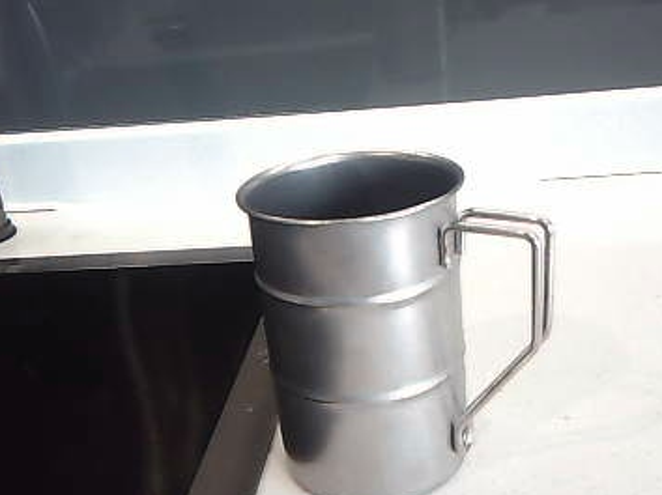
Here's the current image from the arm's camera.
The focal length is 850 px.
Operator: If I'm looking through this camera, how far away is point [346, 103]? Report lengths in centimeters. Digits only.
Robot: 61.6
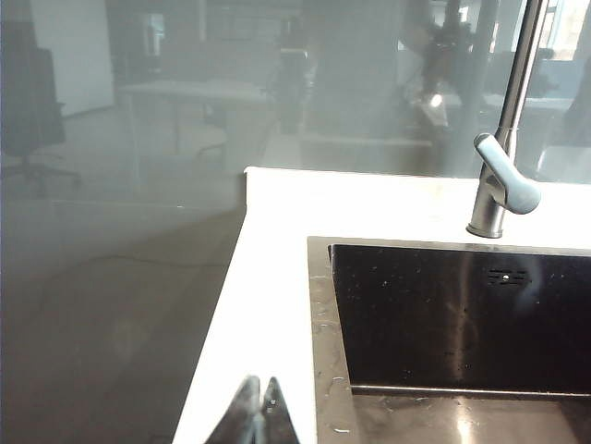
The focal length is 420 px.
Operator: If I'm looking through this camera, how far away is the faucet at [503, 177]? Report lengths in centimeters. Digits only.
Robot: 48.3
